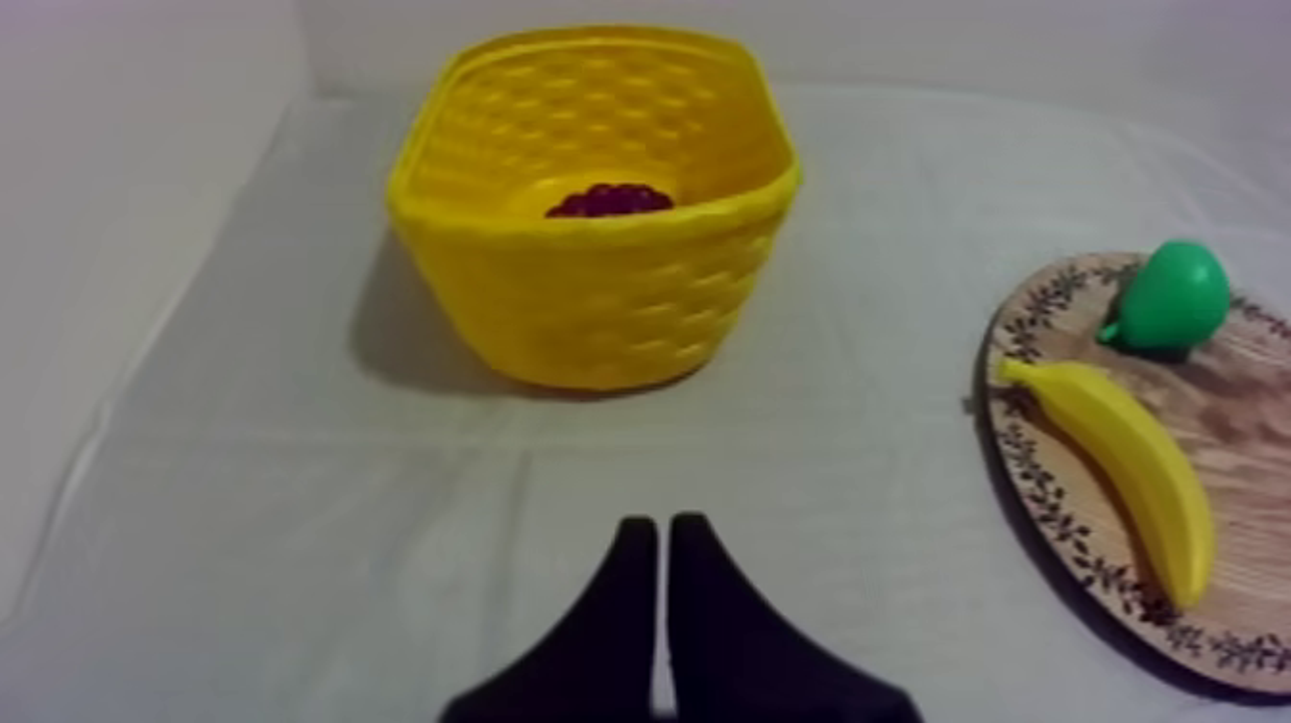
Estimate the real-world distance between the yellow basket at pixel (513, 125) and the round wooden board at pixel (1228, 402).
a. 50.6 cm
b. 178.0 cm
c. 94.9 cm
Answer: a
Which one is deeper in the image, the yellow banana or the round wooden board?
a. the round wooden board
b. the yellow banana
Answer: a
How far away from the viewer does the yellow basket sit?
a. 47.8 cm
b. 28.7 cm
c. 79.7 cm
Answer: a
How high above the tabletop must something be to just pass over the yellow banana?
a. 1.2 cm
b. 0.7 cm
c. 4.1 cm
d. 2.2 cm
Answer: c
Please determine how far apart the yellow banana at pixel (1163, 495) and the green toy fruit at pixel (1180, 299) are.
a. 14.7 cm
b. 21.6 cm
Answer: a
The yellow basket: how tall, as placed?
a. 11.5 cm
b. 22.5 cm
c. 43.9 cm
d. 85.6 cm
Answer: a
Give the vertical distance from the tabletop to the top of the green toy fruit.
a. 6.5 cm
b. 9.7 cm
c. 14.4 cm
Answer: a
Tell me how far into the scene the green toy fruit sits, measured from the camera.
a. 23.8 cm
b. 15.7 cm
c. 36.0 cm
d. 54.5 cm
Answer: c
